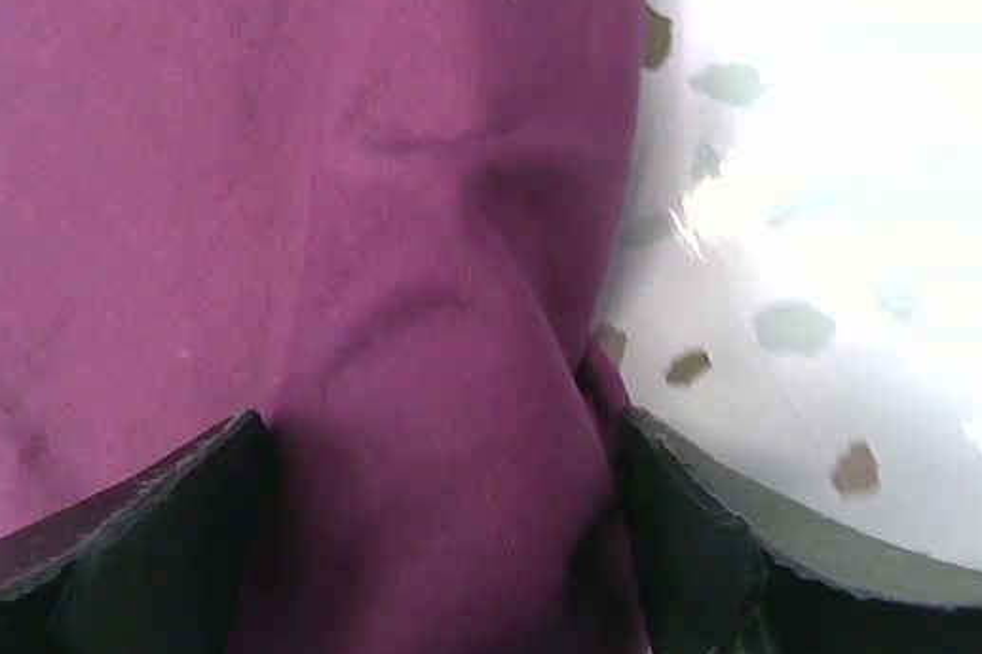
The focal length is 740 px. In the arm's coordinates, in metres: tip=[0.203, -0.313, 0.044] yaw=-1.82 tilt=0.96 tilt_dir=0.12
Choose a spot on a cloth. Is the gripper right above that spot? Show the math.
Cloth: at (266, 120)
Where the gripper would land: (442, 425)
Error right in the picture ≈ -0.037 m
Error up in the picture ≈ 0.063 m
Picture right, in the arm's axes = (cos(yaw), sin(yaw)) = (cos(-1.82), sin(-1.82)) = (-0.247, -0.969)
Picture up, in the arm's axes = (-sin(yaw), cos(yaw)) = (0.969, -0.247)
Move = error right × picture right + error up × picture up = -0.037 × (-0.247, -0.969) + 0.063 × (0.969, -0.247) = (0.070, 0.020) m
Target = tip + move = (0.203, -0.313) + (0.070, 0.020) = (0.273, -0.293) m
Length of the move = √(0.070² + 0.020²) = 0.073 m
Lined up (within 0.02 m)? 0.073 ≥ 0.02, so no
